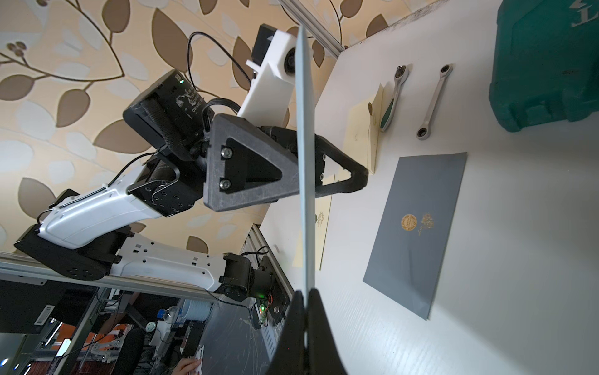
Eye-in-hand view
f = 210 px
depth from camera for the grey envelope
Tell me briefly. It's roughly 31.5 cm from the lens.
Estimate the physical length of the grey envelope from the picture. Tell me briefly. About 21.7 cm.
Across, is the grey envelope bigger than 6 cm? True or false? true
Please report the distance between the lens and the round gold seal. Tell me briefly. Estimated at 33.2 cm.
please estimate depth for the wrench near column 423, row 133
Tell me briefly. 37.1 cm.
